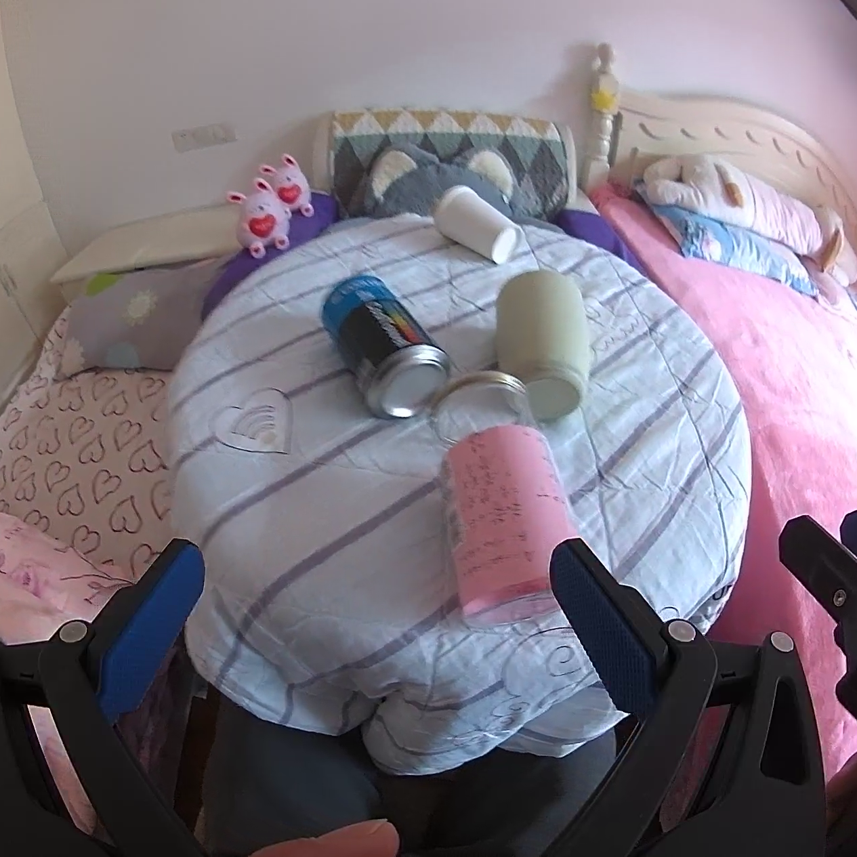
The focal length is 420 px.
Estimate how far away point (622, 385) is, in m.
0.311
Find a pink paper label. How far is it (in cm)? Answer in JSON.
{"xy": [509, 515], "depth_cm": 18.1}
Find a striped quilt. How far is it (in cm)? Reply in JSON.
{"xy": [324, 620], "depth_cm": 22.0}
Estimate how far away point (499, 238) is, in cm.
42.1
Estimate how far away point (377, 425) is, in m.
0.299
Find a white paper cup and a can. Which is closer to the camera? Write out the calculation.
White paper cup: pixel (464, 216), depth ~ 44.0 cm
Can: pixel (392, 356), depth ~ 26.3 cm
Comparison: 26.3 < 44.0
Closer to the camera: can
